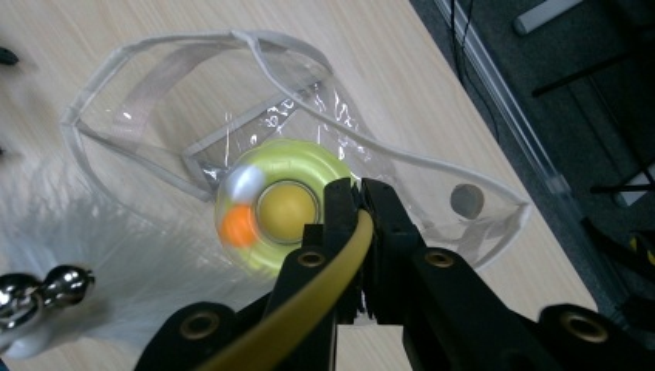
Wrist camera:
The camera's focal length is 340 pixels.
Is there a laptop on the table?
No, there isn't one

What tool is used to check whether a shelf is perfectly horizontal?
A spirit level

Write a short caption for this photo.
Gripper above a clear bag on a table

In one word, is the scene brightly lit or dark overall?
Bright

Calculate the distance from the point seen at (274, 204) to the spot at (178, 74). (Unit: cm)
20.3 centimetres

